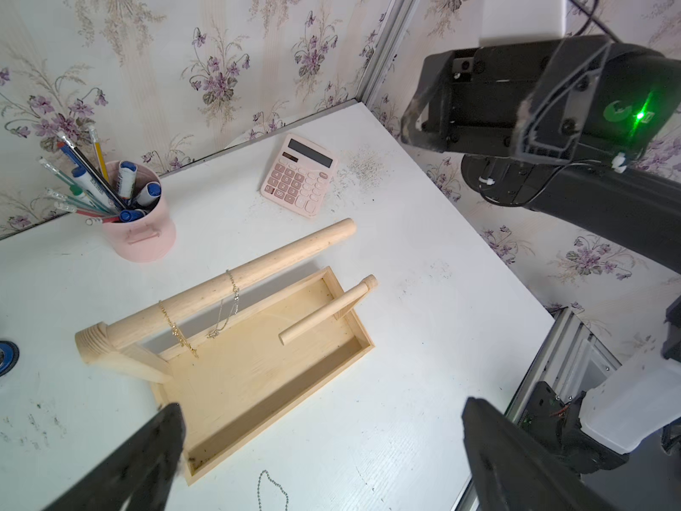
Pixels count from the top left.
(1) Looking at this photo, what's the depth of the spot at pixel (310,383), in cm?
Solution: 45.2 centimeters.
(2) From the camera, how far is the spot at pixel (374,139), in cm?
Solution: 73.6 centimeters.
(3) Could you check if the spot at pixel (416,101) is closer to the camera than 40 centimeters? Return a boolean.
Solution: True
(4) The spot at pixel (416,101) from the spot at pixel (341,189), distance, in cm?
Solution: 45.5 centimeters.
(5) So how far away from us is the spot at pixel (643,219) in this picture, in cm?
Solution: 25.9 centimeters.
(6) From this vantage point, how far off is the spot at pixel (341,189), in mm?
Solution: 635 millimeters.
